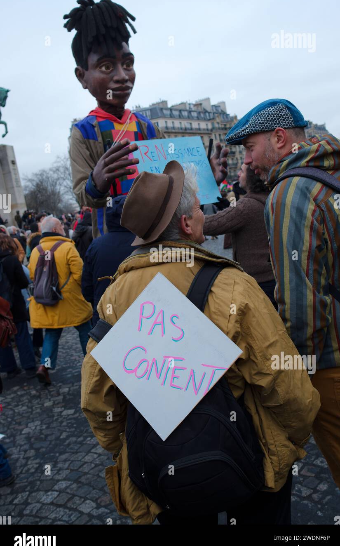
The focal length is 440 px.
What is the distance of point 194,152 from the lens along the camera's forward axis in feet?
9.98

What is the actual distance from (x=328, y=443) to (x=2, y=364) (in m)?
5.14

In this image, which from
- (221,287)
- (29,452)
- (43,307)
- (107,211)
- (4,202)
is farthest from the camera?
(4,202)

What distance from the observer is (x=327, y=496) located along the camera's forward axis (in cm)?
284

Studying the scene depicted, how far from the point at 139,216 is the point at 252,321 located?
0.61 meters

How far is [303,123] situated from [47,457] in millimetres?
3389

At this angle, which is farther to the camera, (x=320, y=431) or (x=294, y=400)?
(x=320, y=431)

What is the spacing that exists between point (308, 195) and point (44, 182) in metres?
64.1

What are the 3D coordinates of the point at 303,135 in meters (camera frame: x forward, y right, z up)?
(2.19, 0.67, 0.68)

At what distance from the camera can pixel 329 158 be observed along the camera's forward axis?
1.95 meters

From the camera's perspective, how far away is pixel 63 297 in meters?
5.52

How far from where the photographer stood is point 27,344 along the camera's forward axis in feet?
20.2

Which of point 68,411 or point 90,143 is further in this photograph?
point 68,411

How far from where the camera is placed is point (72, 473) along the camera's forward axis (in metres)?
3.57

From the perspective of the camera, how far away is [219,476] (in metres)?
1.54

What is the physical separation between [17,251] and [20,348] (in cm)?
142

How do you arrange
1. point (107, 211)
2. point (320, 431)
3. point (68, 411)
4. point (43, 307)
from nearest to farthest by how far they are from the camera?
point (320, 431), point (107, 211), point (68, 411), point (43, 307)

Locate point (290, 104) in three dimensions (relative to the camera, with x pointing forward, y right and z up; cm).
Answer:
(214, 59, 82)

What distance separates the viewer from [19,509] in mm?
3192

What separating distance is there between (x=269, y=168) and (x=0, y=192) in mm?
23113

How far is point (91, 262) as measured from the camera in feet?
12.4

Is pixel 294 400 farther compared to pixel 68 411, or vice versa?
pixel 68 411

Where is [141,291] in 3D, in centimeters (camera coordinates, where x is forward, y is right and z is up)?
(173, -11, -7)
